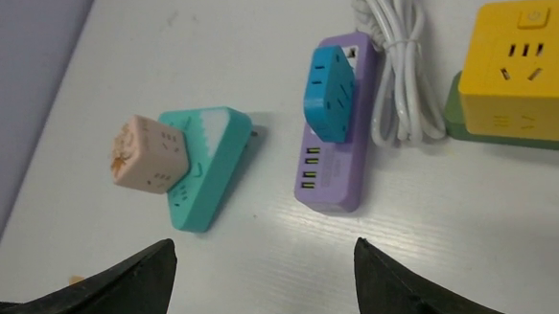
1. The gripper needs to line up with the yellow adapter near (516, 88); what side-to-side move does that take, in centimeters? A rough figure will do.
right 13 cm
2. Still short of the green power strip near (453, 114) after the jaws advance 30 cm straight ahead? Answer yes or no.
no
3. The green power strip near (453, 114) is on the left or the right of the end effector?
right
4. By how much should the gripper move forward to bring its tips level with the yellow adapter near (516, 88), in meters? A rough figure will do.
0.09 m
